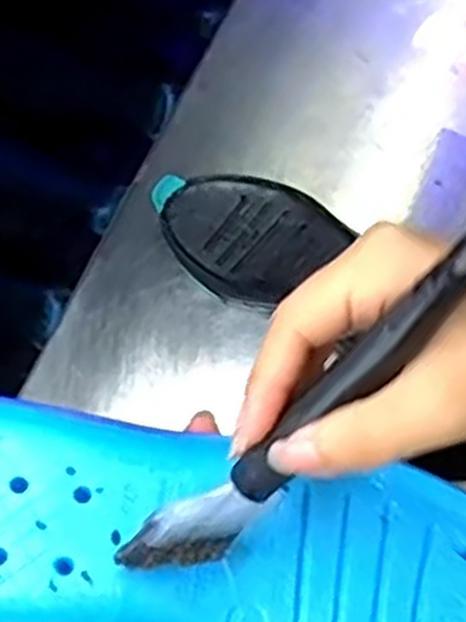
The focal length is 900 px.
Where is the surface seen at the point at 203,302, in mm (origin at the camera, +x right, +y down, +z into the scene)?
(-19, -6, 599)

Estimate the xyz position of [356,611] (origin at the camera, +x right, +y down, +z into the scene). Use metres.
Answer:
(0.044, 0.106, 0.323)

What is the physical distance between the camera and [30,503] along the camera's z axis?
325mm

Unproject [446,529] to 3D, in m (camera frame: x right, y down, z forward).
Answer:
(0.079, 0.080, 0.334)

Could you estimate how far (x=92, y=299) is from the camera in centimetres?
61.4

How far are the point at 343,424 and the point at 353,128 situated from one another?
0.416m

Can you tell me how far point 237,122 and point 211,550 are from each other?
15.89 inches

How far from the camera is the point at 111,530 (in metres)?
0.323

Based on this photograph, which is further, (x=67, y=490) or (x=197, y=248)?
(x=197, y=248)

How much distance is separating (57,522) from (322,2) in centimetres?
50.3

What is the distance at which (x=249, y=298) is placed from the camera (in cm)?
58.2

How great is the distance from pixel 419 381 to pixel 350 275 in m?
0.036

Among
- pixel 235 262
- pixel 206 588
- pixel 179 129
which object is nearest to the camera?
pixel 206 588

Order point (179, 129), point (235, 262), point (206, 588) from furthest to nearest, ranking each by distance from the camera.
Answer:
point (179, 129), point (235, 262), point (206, 588)

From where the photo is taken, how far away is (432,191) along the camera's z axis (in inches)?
23.71

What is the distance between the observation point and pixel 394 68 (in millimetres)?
656

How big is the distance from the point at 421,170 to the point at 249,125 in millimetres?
129

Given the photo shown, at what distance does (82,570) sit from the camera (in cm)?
31.6

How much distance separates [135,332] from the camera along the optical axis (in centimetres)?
60.2

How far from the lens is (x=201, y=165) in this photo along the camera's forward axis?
2.085 ft

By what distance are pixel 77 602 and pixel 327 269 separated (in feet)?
0.465

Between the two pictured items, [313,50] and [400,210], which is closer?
[400,210]
